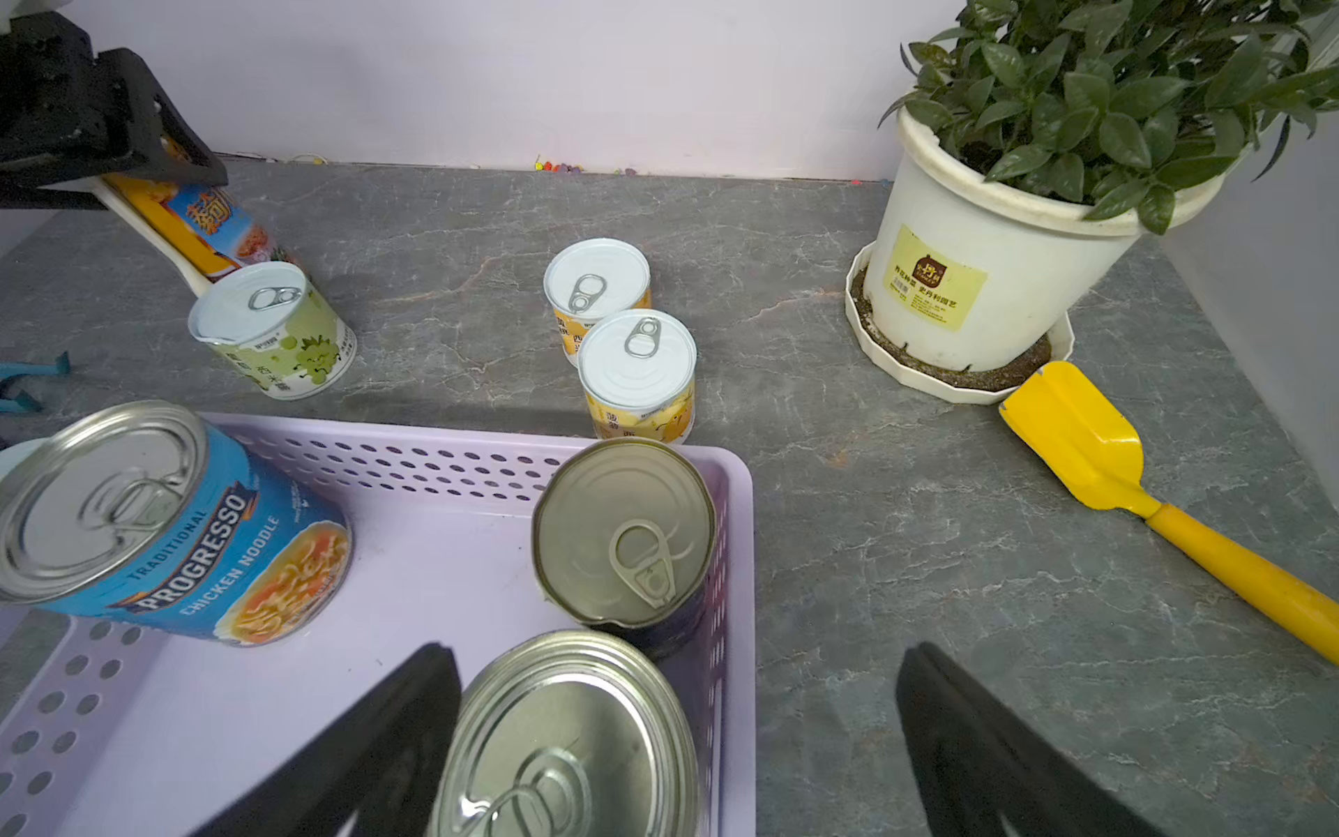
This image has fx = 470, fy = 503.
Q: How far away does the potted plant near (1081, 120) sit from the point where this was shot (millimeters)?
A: ~207 mm
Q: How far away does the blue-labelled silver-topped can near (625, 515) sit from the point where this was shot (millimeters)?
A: ~191 mm
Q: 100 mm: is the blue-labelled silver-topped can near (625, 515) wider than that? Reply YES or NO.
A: NO
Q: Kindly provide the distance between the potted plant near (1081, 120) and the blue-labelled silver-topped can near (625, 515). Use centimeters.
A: ~25.5 cm
